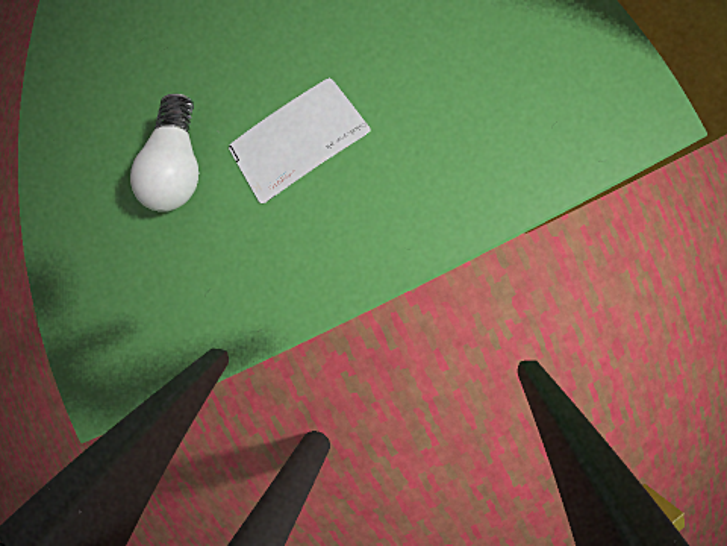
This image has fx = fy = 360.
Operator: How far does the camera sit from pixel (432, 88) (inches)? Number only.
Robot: 8.6
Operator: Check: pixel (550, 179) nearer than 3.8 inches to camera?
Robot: No.
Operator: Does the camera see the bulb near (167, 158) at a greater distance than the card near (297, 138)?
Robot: No.
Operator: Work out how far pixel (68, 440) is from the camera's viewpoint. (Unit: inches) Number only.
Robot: 44.7
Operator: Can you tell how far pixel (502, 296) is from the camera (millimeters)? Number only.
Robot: 986
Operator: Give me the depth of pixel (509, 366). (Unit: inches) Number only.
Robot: 38.3
